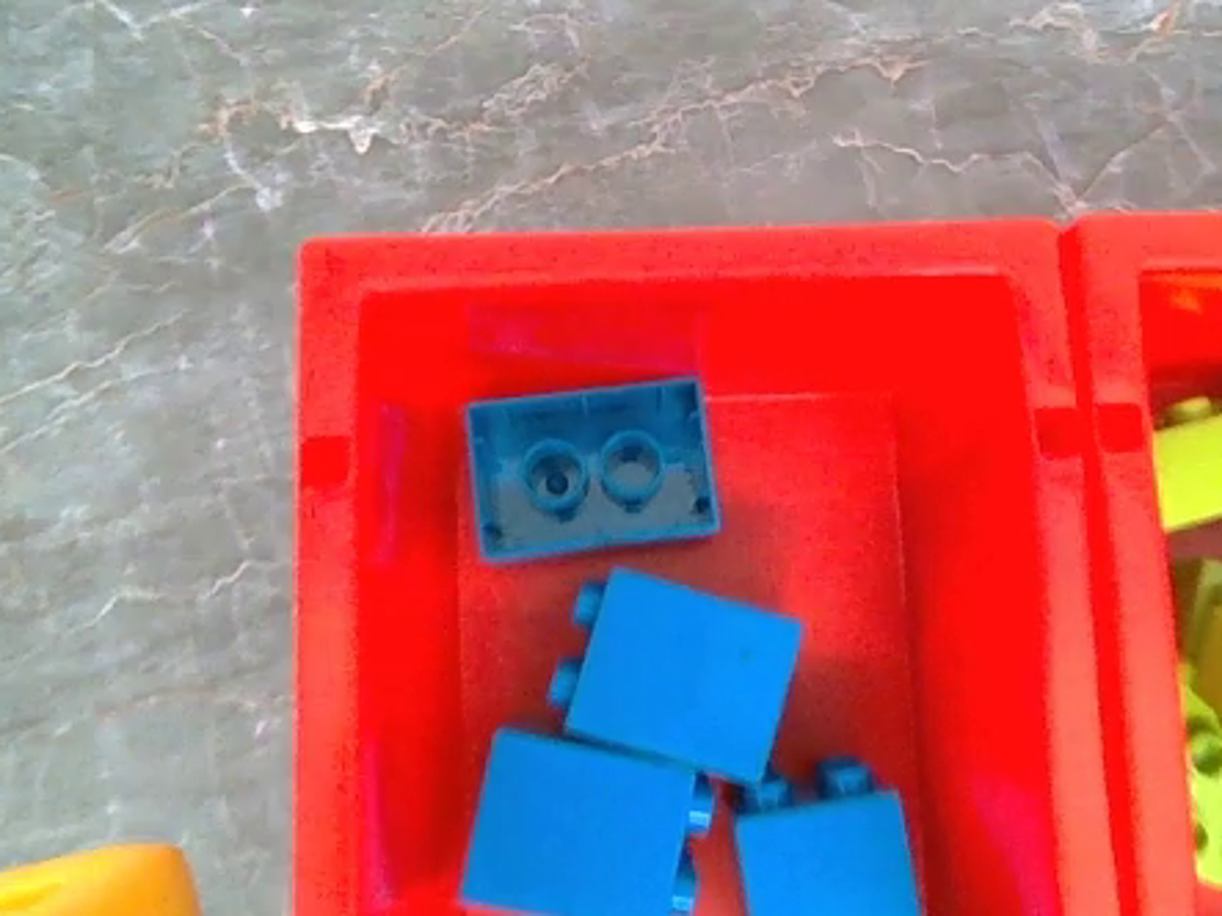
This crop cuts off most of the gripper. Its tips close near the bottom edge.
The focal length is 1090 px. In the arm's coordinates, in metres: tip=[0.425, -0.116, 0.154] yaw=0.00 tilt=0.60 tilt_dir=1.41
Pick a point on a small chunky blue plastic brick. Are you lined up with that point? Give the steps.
Small chunky blue plastic brick: pixel (580, 829)
Going straight down, the gripper lands at: (657, 772)
Gap right in the image ≈ -0.014 m
Gap up in the image ≈ -0.010 m
Image right, in the arm's axes = (cos(yaw), sin(yaw)) = (cos(0.00), sin(0.00)) = (1.000, 0.000)
Image up, in the arm's axes = (-sin(yaw), cos(yaw)) = (0.000, 1.000)
Move = gap right × image right + gap up × image up = -0.014 × (1.000, 0.000) + (-0.010) × (0.000, 1.000) = (-0.014, -0.010) m
Target = tip + move = (0.425, -0.116) + (-0.014, -0.010) = (0.411, -0.126) m
Length of the move = √((-0.014)² + (-0.010)²) = 0.017 m
Lined up (within 0.02 m)? 0.017 < 0.02, so yes
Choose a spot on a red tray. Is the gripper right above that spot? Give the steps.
Red tray: pixel (897, 426)
Going straight down, the gripper lands at: (657, 772)
Gap right in the image ≈ 0.055 m
Gap up in the image ≈ 0.071 m
Image right, in the arm's axes = (cos(yaw), sin(yaw)) = (cos(0.00), sin(0.00)) = (1.000, 0.000)
Image up, in the arm's axes = (-sin(yaw), cos(yaw)) = (0.000, 1.000)
Move = gap right × image right + gap up × image up = 0.055 × (1.000, 0.000) + 0.071 × (0.000, 1.000) = (0.055, 0.071) m
Target = tip + move = (0.425, -0.116) + (0.055, 0.071) = (0.480, -0.045) m
Length of the move = √(0.055² + 0.071²) = 0.090 m
Lined up (within 0.02 m)? 0.090 ≥ 0.02, so no
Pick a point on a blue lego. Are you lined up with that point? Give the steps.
Blue lego: pixel (580, 470)
Going straight down, the gripper lands at: (657, 772)
Gap right in the image ≈ -0.015 m
Gap up in the image ≈ 0.059 m
Image right, in the arm's axes = (cos(yaw), sin(yaw)) = (cos(0.00), sin(0.00)) = (1.000, 0.000)
Image up, in the arm's axes = (-sin(yaw), cos(yaw)) = (0.000, 1.000)
Move = gap right × image right + gap up × image up = -0.015 × (1.000, 0.000) + 0.059 × (0.000, 1.000) = (-0.015, 0.059) m
Target = tip + move = (0.425, -0.116) + (-0.015, 0.059) = (0.410, -0.057) m
Length of the move = √((-0.015)² + 0.059²) = 0.061 m
Lined up (within 0.02 m)? 0.061 ≥ 0.02, so no
